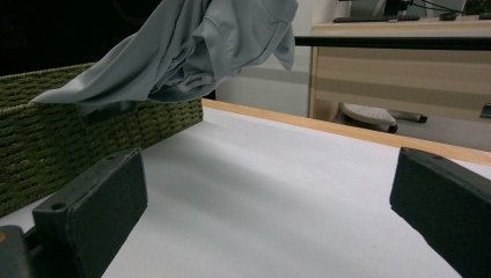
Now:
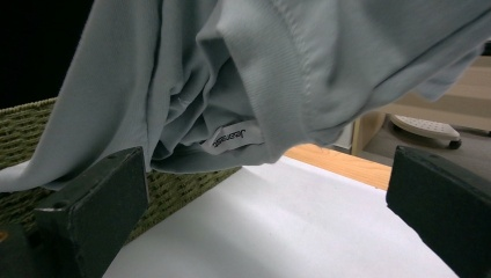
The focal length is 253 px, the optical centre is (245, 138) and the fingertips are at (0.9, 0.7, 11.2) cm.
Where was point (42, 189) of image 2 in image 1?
[73, 105]
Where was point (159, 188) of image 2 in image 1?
[142, 123]
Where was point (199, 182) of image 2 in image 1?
[171, 124]
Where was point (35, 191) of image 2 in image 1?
[66, 107]
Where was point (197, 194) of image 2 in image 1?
[169, 133]
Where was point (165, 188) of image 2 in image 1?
[146, 123]
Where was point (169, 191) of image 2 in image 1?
[149, 127]
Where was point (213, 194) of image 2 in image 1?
[182, 134]
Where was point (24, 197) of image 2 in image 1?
[59, 110]
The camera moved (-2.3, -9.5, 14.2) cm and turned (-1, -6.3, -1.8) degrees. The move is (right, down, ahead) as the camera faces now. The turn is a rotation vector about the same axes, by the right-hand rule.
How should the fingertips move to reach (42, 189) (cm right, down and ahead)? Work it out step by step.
Match in image 1: (73, 105)
Lens distortion: small
Corrected for the turn = (73, 105) rotated by (1, 6.3, 1.8) degrees = (112, 98)
Parallax in y = 98 - 189 = -91 px
Pixels from centre = 98 - 138 = -40 px
Depth = (focal length × move down - pixels from centre × move ahead) / parallax = (253 × (-9.5) - (-40) × 14.2) / (-91) = (-2403.5 - (-568)) / (-91) = -1835.5 / (-91) = 20.2 cm
Right of the camera ≈ -16.4 cm
Down from the camera ≈ 4.1 cm
From the fingertips = (right, down, depth) - fingertips = (-16.4, 4.1, 20.2) - (0.9, 0.7, 11.2) = (-17.3, 3.4, 9.0) cm
Is that point where the fingertips would close? no
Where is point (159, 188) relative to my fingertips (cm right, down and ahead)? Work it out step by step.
Match in image 1: (142, 123)
Lens distortion: small
Corrected for the turn = (142, 123) rotated by (1, 6.3, 1.8) degrees = (174, 117)
Parallax in y = 117 - 188 = -71 px
Pixels from centre = 117 - 138 = -21 px
Depth = (focal length × move down - pixels from centre × move ahead) / parallax = (253 × (-9.5) - (-21) × 14.2) / (-71) = (-2403.5 - (-298.2)) / (-71) = -2105.3 / (-71) = 29.7 cm
Right of the camera = (x - centre x) × depth / focal length = (159 - 245) × 29.7 / 253 = -10.1 cm
Down from the camera = (y - centre y) × depth / focal length = (188 - 138) × 29.7 / 253 = 5.9 cm
From the fingertips = (right, down, depth) - fingertips = (-10.1, 5.9, 29.7) - (0.9, 0.7, 11.2) = (-11.0, 5.2, 18.5) cm
Is that point where the fingertips would close? no
